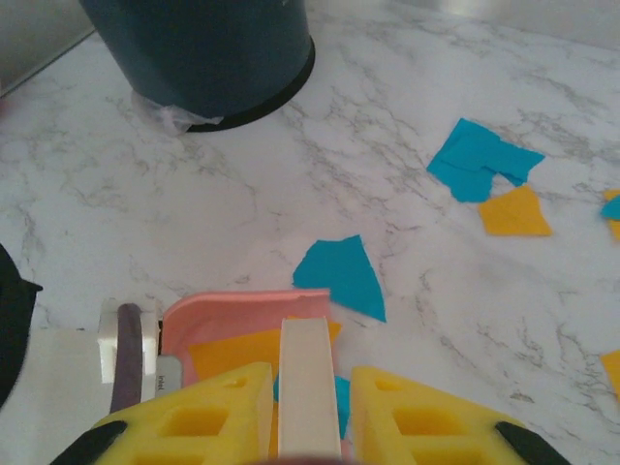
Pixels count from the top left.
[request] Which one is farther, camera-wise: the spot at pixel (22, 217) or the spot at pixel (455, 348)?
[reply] The spot at pixel (22, 217).
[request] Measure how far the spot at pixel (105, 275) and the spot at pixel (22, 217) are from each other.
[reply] 138 mm.
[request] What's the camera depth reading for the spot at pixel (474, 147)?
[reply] 366 mm.
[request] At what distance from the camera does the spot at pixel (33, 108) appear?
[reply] 495 mm.
